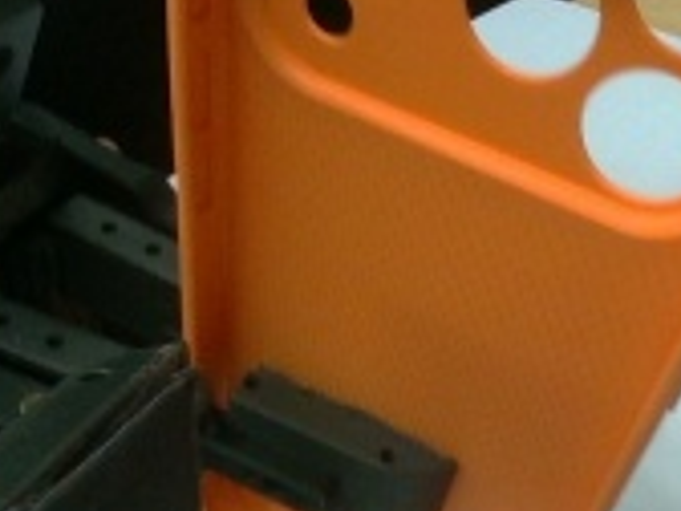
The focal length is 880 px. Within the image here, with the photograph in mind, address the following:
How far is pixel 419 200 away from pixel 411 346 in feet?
0.09

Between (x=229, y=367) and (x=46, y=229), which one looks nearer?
(x=229, y=367)

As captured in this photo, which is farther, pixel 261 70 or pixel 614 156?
pixel 614 156

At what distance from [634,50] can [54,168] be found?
13.0cm

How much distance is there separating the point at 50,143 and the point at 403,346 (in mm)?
97

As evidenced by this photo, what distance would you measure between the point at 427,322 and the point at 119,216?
85 millimetres

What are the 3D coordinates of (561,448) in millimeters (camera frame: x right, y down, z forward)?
(35, 31, 136)

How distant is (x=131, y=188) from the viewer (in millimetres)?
198

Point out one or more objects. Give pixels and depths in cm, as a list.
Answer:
- case [488, 225]: 12.6 cm

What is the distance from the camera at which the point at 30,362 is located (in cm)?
16.4

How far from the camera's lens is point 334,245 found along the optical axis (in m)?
0.13

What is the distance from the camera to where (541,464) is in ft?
0.46

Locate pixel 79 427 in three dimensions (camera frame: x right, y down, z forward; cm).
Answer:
(-2.1, 1.4, 7.5)

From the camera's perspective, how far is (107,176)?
19.9 centimetres

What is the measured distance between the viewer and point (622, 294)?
0.388ft

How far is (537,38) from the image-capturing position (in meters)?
0.56

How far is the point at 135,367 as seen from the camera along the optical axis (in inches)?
3.30

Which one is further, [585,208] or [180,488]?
[585,208]
